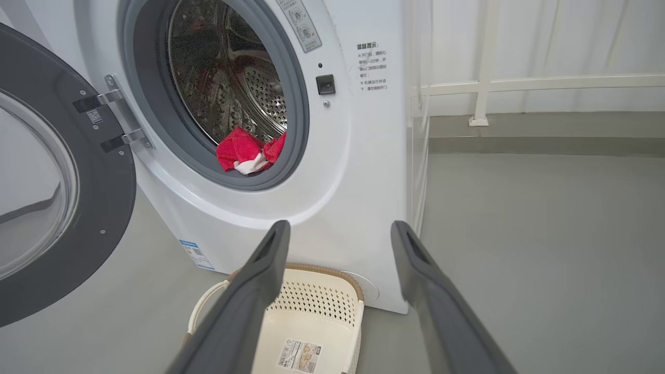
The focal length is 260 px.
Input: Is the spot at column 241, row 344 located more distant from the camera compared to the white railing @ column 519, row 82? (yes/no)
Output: No
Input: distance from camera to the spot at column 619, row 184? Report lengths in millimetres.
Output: 719 mm
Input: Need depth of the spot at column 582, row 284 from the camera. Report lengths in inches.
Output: 20.0 in
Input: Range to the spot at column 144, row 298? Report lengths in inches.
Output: 28.3 in
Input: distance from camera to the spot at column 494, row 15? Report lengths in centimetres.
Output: 84.1 cm
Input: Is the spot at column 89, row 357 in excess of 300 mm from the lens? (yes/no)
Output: Yes
